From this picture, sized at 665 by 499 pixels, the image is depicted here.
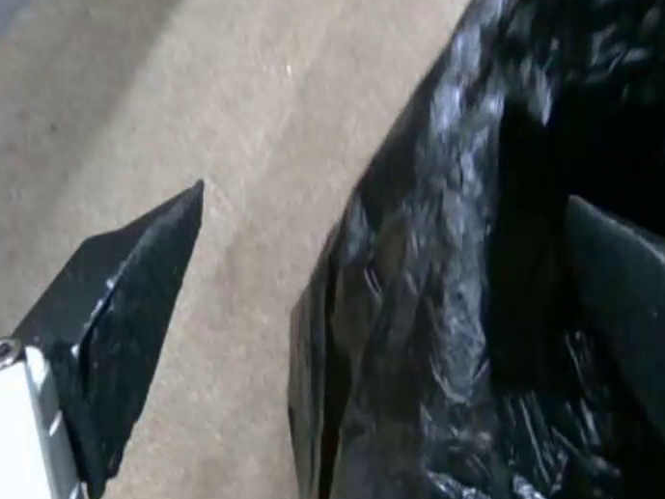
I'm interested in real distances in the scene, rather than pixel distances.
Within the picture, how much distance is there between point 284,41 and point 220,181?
5.28 inches

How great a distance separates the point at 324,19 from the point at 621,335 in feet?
1.458

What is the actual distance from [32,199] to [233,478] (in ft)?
0.807

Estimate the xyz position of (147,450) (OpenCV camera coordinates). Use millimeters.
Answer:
(-138, 112, 362)

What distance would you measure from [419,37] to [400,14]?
0.029m

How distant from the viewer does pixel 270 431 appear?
37.2 cm

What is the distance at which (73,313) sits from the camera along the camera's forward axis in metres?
0.078

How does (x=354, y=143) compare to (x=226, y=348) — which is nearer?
(x=226, y=348)

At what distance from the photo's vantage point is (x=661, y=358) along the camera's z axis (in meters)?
0.085

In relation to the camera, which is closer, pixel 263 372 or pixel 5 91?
pixel 263 372

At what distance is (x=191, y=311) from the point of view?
394mm

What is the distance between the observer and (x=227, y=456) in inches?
14.35

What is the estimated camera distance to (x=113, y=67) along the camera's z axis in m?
0.448

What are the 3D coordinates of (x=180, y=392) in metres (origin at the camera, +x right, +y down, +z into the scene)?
(-0.117, 0.083, 0.375)

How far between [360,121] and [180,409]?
25.0cm

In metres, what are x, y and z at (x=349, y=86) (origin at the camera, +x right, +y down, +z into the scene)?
(0.018, -0.123, 0.468)

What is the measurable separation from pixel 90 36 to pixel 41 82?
5.6cm

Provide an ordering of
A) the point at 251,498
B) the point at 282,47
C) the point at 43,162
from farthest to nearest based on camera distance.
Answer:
1. the point at 282,47
2. the point at 43,162
3. the point at 251,498

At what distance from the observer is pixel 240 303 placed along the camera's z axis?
15.65 inches

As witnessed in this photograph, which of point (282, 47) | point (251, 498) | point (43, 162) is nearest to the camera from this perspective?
point (251, 498)

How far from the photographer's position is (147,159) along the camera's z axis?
42.6 cm

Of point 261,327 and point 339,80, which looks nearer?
point 261,327

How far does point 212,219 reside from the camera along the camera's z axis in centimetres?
41.6
